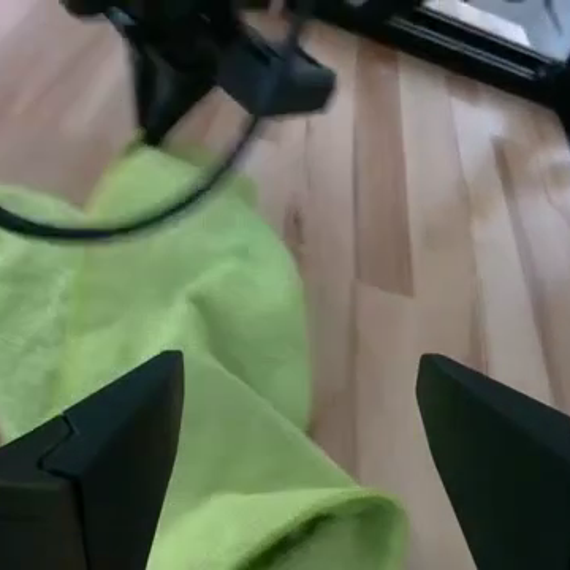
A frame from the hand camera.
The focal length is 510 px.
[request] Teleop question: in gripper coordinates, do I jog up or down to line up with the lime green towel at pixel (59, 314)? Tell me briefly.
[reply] It's down.
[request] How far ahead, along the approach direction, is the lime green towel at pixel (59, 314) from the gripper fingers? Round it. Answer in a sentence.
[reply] The approach-axis offset between the TCP and the lime green towel at pixel (59, 314) is 0.12m.
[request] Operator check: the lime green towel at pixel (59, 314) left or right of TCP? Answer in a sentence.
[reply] The lateral correction needed for the lime green towel at pixel (59, 314) is to the left.
